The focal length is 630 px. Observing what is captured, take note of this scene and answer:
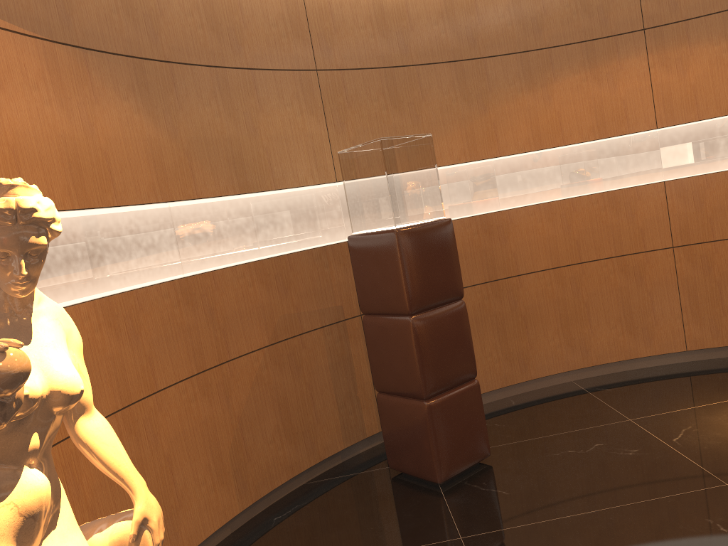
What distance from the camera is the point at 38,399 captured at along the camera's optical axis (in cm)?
145

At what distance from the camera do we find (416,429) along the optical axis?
3.60m

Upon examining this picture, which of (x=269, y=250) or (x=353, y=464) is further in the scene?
(x=353, y=464)

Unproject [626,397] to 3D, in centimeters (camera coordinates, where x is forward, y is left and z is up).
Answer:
(448, -187, -89)

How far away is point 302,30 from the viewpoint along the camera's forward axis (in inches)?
162

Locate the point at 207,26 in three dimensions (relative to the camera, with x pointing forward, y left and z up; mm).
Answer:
(3626, 902, 1417)

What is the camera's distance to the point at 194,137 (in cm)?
349

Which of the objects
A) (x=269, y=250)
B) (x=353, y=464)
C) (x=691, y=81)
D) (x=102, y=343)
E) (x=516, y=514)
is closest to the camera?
(x=102, y=343)

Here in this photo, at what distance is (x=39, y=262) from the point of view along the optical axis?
1.48 metres

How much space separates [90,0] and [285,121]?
132 cm

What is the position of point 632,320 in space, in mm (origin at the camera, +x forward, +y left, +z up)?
(4980, -2120, -379)

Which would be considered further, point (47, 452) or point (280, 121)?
point (280, 121)

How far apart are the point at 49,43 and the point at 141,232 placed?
0.92 m

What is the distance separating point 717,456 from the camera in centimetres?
338

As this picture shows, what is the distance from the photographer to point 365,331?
12.5 ft

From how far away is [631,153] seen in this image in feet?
15.9

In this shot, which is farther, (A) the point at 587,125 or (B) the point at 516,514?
(A) the point at 587,125

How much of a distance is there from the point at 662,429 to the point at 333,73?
10.1 ft

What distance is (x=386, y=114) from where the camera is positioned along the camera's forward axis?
4.46m

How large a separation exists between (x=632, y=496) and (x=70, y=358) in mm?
2731

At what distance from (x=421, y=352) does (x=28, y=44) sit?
2380mm

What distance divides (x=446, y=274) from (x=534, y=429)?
1357mm

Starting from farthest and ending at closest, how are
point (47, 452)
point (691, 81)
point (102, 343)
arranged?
point (691, 81) → point (102, 343) → point (47, 452)
